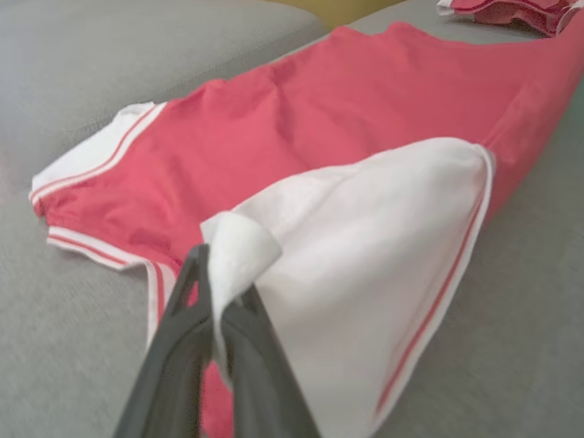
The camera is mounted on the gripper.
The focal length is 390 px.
Which is the closer of the two, the spot at pixel (x=482, y=80) or the spot at pixel (x=114, y=24)? Answer: spot at pixel (x=482, y=80)
Need depth of the spot at pixel (x=369, y=300) from the camera. In centimetres, please. Answer: 12.7
closer one? the spot at pixel (x=163, y=346) / the spot at pixel (x=151, y=77) Answer: spot at pixel (x=163, y=346)
Distance, the spot at pixel (x=482, y=80) to the spot at pixel (x=114, y=24)? In centimetres, please. Answer: 65.6
